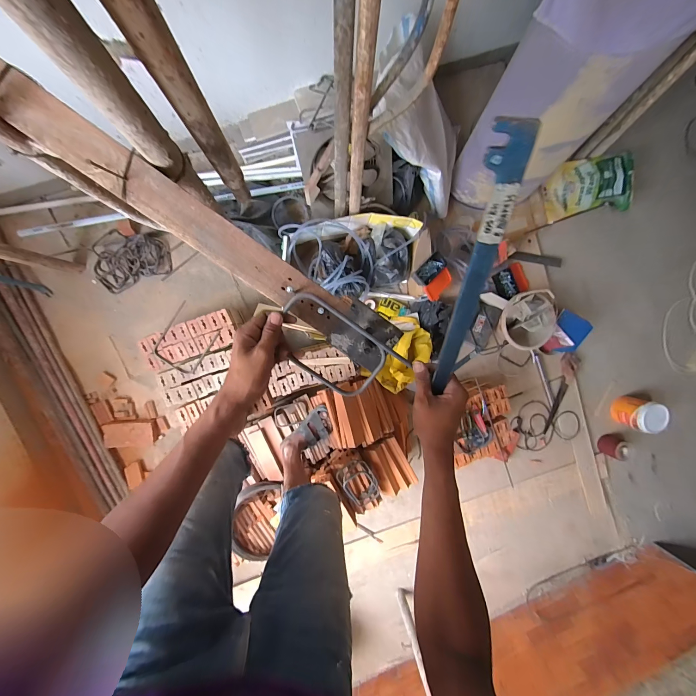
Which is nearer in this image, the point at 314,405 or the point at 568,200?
the point at 314,405

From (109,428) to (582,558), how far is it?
8.271 ft

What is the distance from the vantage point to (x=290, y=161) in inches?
49.33

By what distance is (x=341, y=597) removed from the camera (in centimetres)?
57.4

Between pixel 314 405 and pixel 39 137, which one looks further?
pixel 314 405

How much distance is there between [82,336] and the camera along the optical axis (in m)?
1.273

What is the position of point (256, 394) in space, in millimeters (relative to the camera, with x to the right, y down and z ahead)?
(-116, 59, 377)

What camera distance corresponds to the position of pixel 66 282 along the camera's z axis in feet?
4.096

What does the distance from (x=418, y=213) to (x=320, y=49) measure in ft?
2.168

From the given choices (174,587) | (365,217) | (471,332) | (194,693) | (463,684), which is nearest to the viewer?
(463,684)

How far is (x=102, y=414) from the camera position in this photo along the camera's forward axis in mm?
1299

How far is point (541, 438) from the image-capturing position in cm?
156.0

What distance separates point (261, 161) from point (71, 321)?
1050 millimetres

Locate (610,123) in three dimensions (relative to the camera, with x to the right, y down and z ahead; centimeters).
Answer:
(108.3, -92.6, 123.0)

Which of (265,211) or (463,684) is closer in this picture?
(463,684)

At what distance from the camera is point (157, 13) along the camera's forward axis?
0.880ft

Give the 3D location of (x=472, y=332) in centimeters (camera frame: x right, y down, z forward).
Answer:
(58.5, -7.5, 140.6)

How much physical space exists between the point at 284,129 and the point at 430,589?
4.828 feet

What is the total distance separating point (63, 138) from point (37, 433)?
4.538 ft

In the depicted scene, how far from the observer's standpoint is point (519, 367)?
1.522m

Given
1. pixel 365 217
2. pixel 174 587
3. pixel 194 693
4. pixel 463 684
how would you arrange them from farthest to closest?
1. pixel 365 217
2. pixel 174 587
3. pixel 194 693
4. pixel 463 684

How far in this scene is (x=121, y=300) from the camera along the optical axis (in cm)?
128.2

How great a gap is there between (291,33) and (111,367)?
1395 mm
